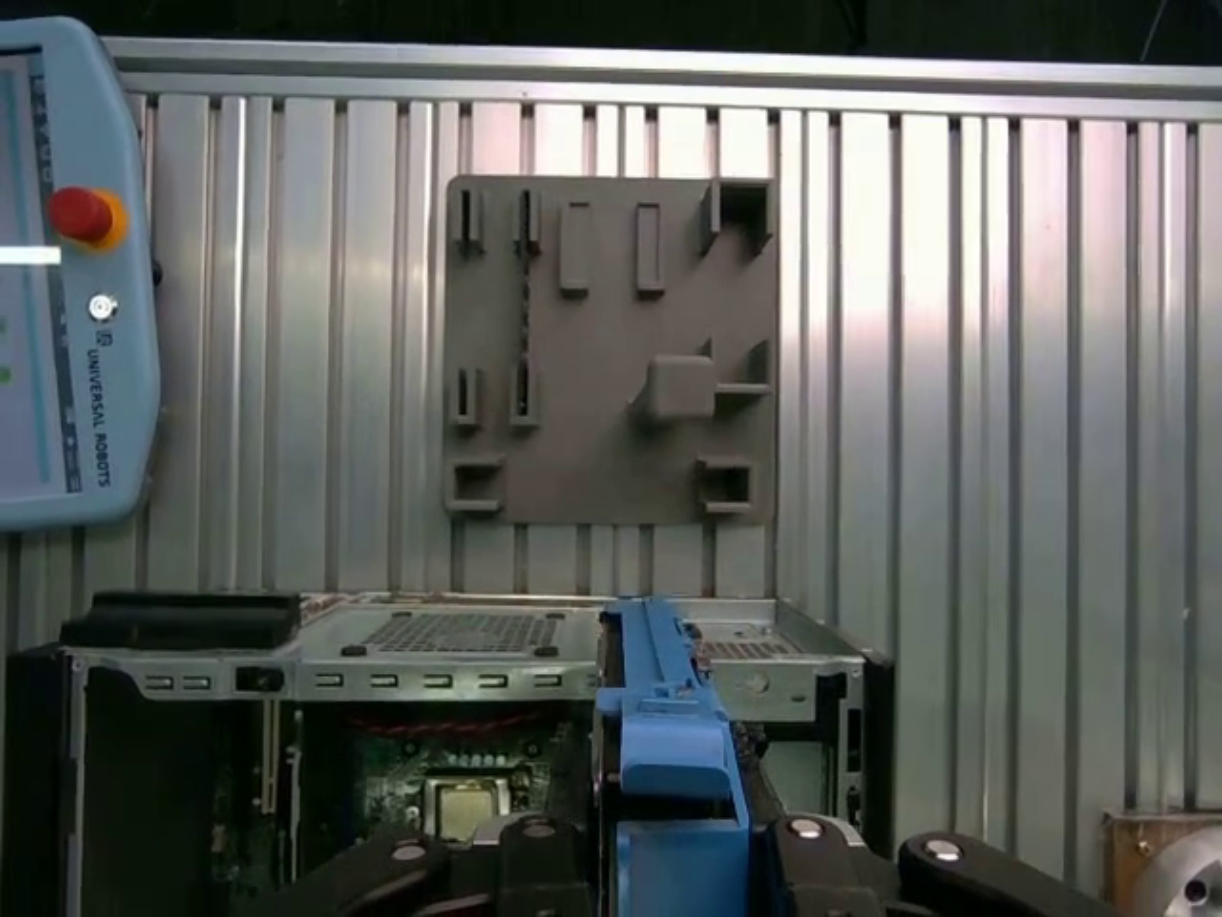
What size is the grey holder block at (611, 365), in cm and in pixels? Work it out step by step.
Actual size ~ 21.5 cm
Endpoints: (611, 178), (611, 524)
Size in the image = 524 - 178 = 346 px
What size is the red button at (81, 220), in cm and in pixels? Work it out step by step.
Actual size ~ 2.9 cm
Endpoints: (81, 188), (81, 241)
Size in the image = 241 - 188 = 53 px
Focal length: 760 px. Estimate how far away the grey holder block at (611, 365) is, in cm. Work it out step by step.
Depth = focal length * actual size / size in the image = 760 * 21.5 / 346 = 47.2 cm
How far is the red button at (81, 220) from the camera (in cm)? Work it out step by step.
Depth = focal length * actual size / size in the image = 760 * 2.9 / 53 = 41.6 cm
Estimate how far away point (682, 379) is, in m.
0.34
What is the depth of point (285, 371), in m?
0.47
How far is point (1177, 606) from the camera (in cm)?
48.8
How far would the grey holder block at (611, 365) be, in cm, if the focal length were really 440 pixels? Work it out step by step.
Depth = focal length * actual size / size in the image = 440 * 21.5 / 346 = 27.3 cm
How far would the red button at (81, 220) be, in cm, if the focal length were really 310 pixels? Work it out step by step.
Depth = focal length * actual size / size in the image = 310 * 2.9 / 53 = 17.0 cm
